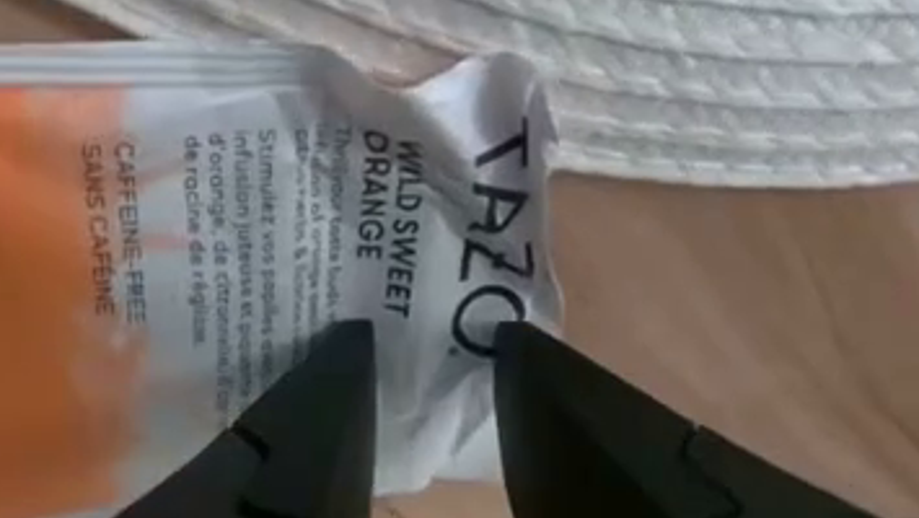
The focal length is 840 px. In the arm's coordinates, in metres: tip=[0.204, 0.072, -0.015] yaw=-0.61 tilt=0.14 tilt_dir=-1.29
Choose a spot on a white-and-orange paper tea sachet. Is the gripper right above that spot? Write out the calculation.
White-and-orange paper tea sachet: at (182, 260)
Spot straight below the gripper: (444, 351)
Offset right in the picture ~ -0.033 m
Offset up in the picture ~ 0.015 m
Picture right, in the arm's axes = (cos(yaw), sin(yaw)) = (cos(-0.61), sin(-0.61)) = (0.820, -0.573)
Picture up, in the arm's axes = (-sin(yaw), cos(yaw)) = (0.573, 0.820)
Move = offset right * picture right + offset up * picture up = -0.033 * (0.820, -0.573) + 0.015 * (0.573, 0.820) = (-0.018, 0.031) m
Target = tip + move = (0.204, 0.072) + (-0.018, 0.031) = (0.186, 0.103) m
Length of the move = sqrt((-0.018)**2 + 0.031**2) = 0.036 m
Lined up (within 0.02 m)? 0.036 >= 0.02, so no
